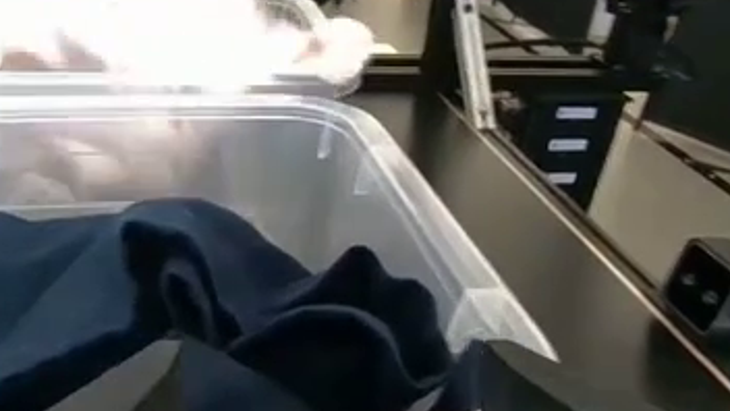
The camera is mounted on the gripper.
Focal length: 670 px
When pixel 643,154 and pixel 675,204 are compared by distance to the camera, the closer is pixel 675,204.
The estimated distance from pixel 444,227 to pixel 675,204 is 2.74 m.
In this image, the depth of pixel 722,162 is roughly 3.03 m.
